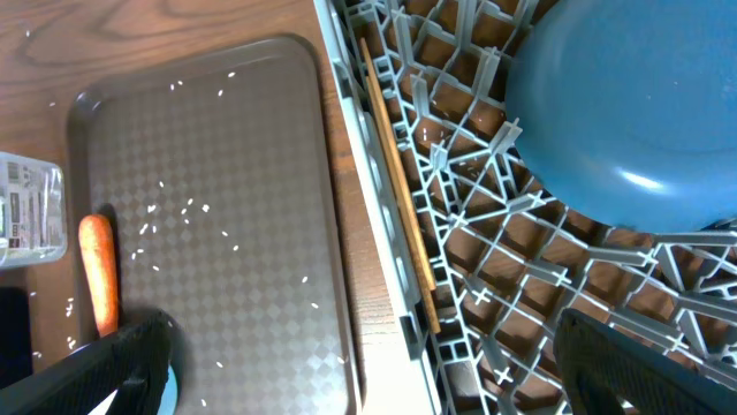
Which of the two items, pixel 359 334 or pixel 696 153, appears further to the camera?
pixel 359 334

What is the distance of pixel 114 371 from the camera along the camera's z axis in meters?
0.07

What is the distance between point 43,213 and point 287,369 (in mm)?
310

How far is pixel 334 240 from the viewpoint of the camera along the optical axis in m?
0.36

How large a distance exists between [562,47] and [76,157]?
0.50 metres

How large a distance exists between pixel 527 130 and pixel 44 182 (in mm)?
486

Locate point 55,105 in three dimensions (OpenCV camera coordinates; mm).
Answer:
(-371, -120, 445)

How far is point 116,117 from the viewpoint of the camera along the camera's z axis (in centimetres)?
42.3

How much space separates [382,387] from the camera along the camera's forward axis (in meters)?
0.35

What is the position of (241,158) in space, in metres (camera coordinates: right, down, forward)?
(-0.129, -0.049, 0.389)

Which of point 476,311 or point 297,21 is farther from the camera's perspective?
point 297,21

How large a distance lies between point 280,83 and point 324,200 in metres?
0.13

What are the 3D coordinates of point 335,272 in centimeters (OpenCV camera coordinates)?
(-2.8, 6.4, 36.0)

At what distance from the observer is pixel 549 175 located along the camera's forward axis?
0.26m

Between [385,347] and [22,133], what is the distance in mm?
499

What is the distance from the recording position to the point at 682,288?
11.56 inches

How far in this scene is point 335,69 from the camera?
0.28 m

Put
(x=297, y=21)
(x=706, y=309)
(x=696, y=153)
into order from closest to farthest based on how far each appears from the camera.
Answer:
(x=696, y=153) → (x=706, y=309) → (x=297, y=21)

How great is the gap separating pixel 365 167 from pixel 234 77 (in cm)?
22.3

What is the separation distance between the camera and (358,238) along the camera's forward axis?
1.184 ft

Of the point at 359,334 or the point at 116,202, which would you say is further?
the point at 116,202

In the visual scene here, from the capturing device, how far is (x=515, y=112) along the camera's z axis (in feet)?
0.91

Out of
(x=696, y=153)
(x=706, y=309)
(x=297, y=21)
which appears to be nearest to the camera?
(x=696, y=153)
